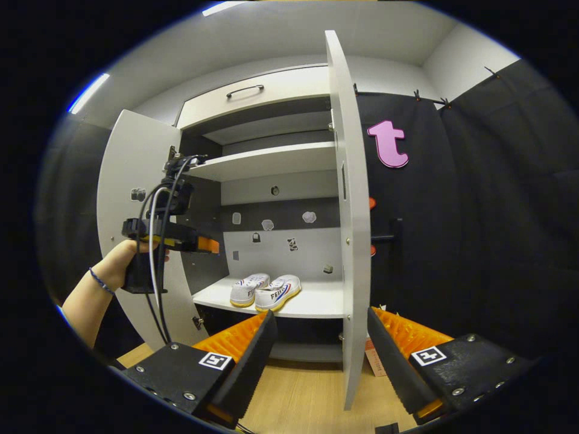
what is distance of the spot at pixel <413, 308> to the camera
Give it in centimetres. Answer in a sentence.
Seen from the camera, the spot at pixel <413, 308> lies at a depth of 69.6 centimeters.
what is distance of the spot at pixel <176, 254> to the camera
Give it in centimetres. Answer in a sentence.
Seen from the camera, the spot at pixel <176, 254> lies at a depth of 50.7 centimeters.
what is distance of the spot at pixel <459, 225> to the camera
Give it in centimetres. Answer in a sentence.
Seen from the camera, the spot at pixel <459, 225> lies at a depth of 64.4 centimeters.
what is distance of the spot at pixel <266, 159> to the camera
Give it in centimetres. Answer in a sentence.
Seen from the camera, the spot at pixel <266, 159> lies at a depth of 51.7 centimeters.
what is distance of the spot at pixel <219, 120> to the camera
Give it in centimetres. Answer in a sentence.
Seen from the camera, the spot at pixel <219, 120> lies at a depth of 51.0 centimeters.
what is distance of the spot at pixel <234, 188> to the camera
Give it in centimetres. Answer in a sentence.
Seen from the camera, the spot at pixel <234, 188> lies at a depth of 76.7 centimeters.
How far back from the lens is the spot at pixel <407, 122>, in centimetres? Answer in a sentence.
In camera coordinates, the spot at pixel <407, 122> has a depth of 72.4 centimeters.
